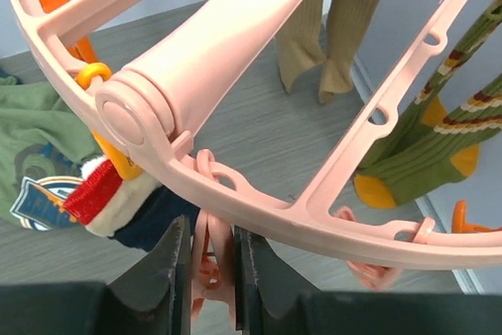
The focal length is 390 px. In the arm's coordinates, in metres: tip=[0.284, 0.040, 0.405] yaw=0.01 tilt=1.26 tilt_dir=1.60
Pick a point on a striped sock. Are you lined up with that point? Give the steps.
Striped sock: pixel (434, 162)
Spot straight below the gripper: (219, 231)
Error right in the picture: about 0.224 m
Error up in the picture: about 0.151 m
Picture right, in the arm's axes = (cos(yaw), sin(yaw)) = (cos(0.01), sin(0.01)) = (1.000, 0.010)
Picture up, in the arm's axes = (-sin(yaw), cos(yaw)) = (-0.010, 1.000)
Move = error right * picture right + error up * picture up = 0.224 * (1.000, 0.010) + 0.151 * (-0.010, 1.000) = (0.222, 0.153) m
Target = tip + move = (0.284, 0.040) + (0.222, 0.153) = (0.506, 0.193) m
Length of the move = sqrt(0.222^2 + 0.153^2) = 0.270 m
Lined up (within 0.02 m)? 0.270 >= 0.02, so no
